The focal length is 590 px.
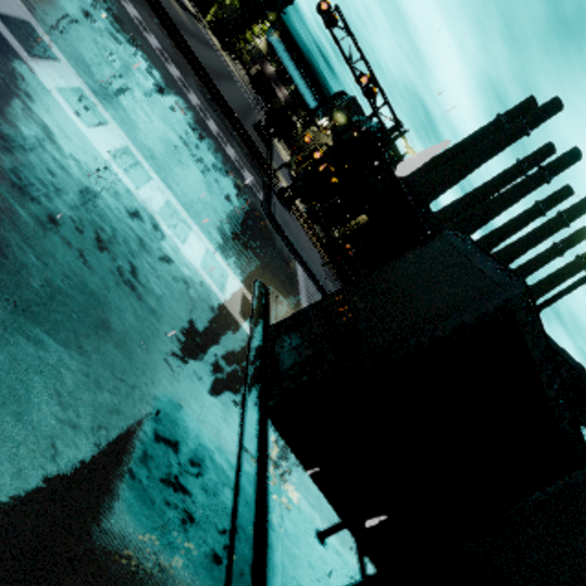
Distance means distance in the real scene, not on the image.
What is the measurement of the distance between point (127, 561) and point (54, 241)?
4.77 meters

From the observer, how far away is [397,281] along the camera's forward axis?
285 inches

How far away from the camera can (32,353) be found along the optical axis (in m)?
6.69

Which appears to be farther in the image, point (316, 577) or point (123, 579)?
point (316, 577)

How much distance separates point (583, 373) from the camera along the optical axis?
57929mm

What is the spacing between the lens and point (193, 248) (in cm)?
1489

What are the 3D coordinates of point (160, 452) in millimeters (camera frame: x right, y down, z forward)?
(-1604, 2017, 7469)

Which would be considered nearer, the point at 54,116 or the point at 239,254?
the point at 54,116

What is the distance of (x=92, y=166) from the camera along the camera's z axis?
40.4 feet

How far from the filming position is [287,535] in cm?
829

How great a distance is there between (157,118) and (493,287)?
17036mm

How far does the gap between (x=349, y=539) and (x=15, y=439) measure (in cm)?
683

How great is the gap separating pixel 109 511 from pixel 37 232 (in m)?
4.18

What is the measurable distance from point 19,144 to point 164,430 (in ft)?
16.1

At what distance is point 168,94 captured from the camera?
2592 centimetres

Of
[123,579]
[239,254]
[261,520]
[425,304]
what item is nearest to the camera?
[123,579]

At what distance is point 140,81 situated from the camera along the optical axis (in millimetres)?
22224

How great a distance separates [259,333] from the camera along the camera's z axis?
1506 centimetres

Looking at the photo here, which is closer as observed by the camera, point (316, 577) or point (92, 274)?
point (316, 577)

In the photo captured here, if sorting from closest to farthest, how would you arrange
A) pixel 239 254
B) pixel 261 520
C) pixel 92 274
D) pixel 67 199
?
pixel 261 520
pixel 92 274
pixel 67 199
pixel 239 254

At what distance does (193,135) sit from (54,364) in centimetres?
1983

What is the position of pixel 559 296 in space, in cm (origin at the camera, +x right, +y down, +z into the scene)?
(806, 7, 1697)

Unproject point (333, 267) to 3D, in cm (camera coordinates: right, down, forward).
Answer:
(321, -166, 4486)
